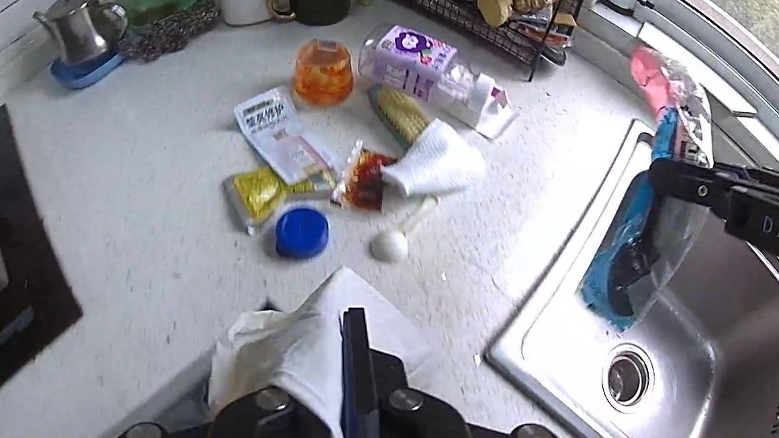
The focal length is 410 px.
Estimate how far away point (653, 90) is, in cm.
18.0
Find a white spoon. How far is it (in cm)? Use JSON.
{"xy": [398, 236], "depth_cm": 33.7}
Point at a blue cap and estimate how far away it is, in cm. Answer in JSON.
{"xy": [302, 233], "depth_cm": 32.8}
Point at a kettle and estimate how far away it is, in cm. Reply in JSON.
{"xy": [81, 35], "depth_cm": 43.5}
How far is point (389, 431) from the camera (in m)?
0.073
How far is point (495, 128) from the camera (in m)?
0.416
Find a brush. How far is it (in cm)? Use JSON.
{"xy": [400, 115], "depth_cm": 39.0}
